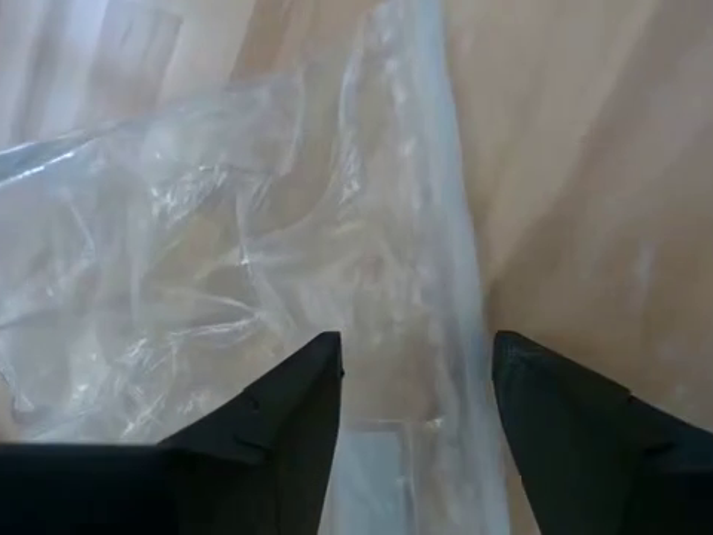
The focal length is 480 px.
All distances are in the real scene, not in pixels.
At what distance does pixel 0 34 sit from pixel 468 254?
0.243 m

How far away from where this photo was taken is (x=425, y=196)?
0.127 m

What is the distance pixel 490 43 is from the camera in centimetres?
12.1

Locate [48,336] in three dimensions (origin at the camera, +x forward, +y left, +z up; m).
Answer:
(0.201, 0.130, -0.029)

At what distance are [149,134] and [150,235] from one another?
0.037 meters

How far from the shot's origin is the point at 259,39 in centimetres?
15.4

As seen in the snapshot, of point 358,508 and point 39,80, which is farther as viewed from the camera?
point 39,80

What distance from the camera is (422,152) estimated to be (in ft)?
0.420

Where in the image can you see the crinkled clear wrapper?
(147,253)

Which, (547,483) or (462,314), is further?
(462,314)

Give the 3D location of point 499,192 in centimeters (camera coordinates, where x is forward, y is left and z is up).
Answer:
(11.9, -3.5, 1.9)

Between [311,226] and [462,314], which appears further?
[311,226]

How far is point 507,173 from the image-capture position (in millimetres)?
118

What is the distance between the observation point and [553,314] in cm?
11.2

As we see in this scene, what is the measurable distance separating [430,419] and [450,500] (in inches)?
0.81

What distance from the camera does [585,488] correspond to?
66 millimetres

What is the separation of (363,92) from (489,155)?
0.041 m

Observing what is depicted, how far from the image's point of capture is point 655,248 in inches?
4.06
